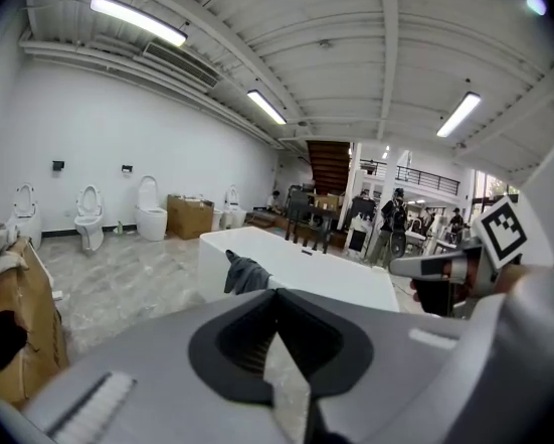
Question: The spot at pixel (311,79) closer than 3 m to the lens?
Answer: yes

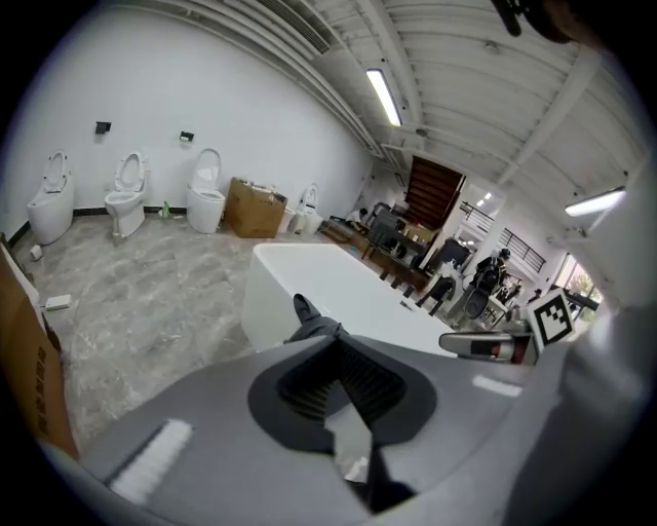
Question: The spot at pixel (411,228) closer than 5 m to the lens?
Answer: yes

